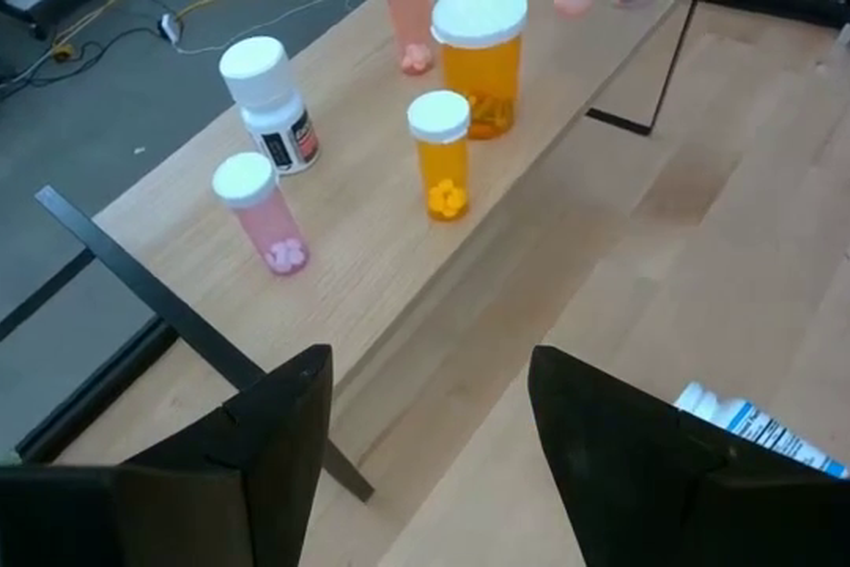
* **side offset from the jaws to the white bottle at [735, 416]:** 19 cm right.
* **side offset from the jaws to the small bottle at [257, 73]:** 7 cm left.
* **gripper centering move for the white cap at [438, 109]:** 1 cm right, 5 cm up.
* **axial distance tip to the white bottle at [735, 416]:** 15 cm.
